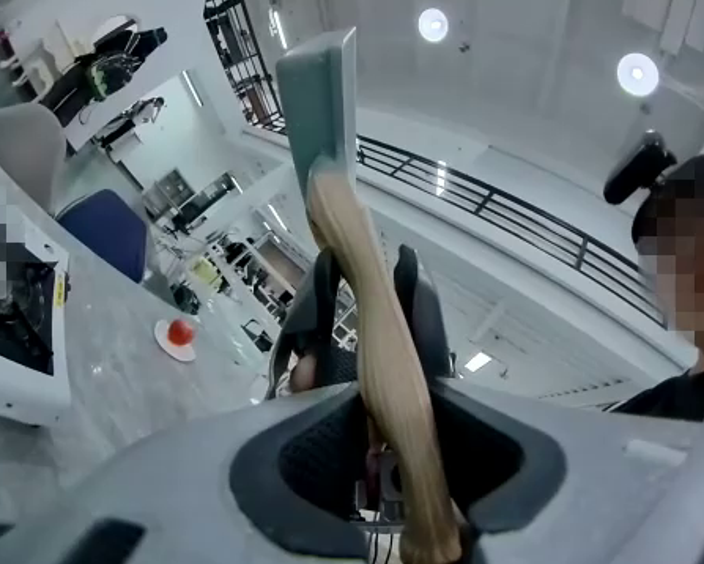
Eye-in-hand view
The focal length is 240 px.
Which one is more distant from the lens: the point at column 586, row 106 or the point at column 396, row 123?
Answer:
point at column 396, row 123
Relative to the point at column 492, row 285, how far back does the point at column 496, row 166 sit? (in m) Number only.
Answer:
0.91
Could you estimate how far the point at column 572, row 122 is from the camera? (in m) Number only.
Answer:
2.12
Answer this for the image: the point at column 196, row 115 closer to the camera than the point at column 552, row 166? Reply YES or NO.
Answer:
NO
